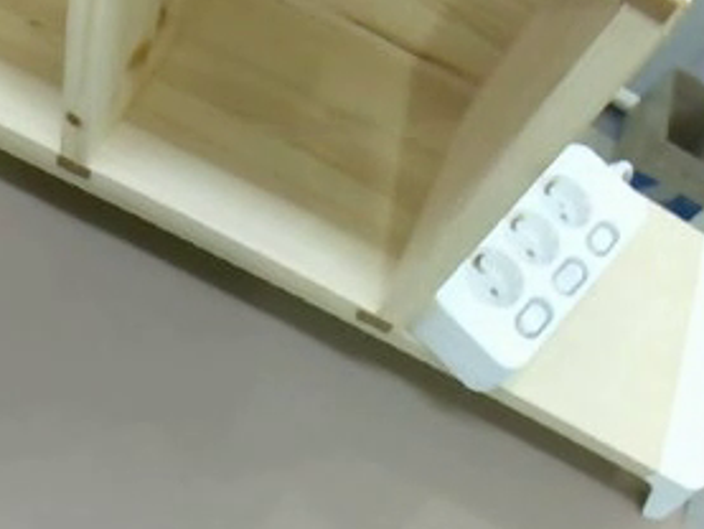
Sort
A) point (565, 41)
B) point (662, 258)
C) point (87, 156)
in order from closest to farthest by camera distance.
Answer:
point (565, 41) → point (87, 156) → point (662, 258)

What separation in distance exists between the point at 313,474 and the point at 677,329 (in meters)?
0.264

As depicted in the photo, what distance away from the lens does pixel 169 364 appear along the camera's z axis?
52.8cm

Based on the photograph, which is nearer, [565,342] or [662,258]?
[565,342]

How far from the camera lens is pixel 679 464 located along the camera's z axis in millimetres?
544

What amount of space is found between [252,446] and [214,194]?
0.146 m

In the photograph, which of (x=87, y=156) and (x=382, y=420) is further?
(x=382, y=420)

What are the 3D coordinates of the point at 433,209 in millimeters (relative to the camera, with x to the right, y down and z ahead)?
(46, -31, 515)

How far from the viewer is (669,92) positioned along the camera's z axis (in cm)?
182.7

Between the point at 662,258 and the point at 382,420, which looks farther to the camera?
the point at 662,258

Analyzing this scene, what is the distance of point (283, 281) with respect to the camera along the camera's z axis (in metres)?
0.510

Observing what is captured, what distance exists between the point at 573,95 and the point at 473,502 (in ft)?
0.977

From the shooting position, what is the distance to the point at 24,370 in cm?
49.9

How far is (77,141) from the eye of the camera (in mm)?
479

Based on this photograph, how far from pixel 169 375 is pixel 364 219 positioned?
0.145m

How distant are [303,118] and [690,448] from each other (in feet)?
1.042

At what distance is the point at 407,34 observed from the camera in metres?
0.580

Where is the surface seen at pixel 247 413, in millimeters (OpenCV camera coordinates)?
(-61, 86, 529)

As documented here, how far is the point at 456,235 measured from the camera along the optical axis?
430 millimetres

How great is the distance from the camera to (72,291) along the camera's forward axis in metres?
0.530

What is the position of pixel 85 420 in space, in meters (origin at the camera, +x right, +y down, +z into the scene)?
(-0.150, 0.086, 0.496)

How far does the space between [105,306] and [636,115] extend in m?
1.649

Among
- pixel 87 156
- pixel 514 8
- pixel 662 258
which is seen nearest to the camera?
pixel 87 156
